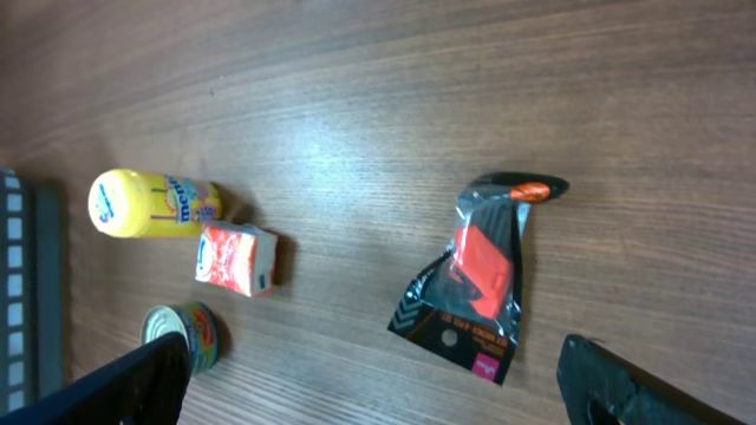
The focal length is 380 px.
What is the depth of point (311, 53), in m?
0.33
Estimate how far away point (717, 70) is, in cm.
20.0
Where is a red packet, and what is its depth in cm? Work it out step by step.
Location: (238, 247)
Edges: (232, 290), (241, 225)
Apparent size = sqrt((241 - 232)**2 + (290 - 225)**2) = 66 px
Real size ~ 5.4 cm
Depth = focal length * real size / apparent size = 380 * 5.4 / 66 = 31.1 cm
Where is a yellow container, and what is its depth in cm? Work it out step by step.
Location: (145, 204)
Edges: (155, 174), (155, 236)
Apparent size = 236 - 174 = 62 px
Real size ~ 5.3 cm
Depth = focal length * real size / apparent size = 380 * 5.3 / 62 = 32.5 cm
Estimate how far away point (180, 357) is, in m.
0.09
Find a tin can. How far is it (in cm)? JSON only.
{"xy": [184, 318], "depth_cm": 34.9}
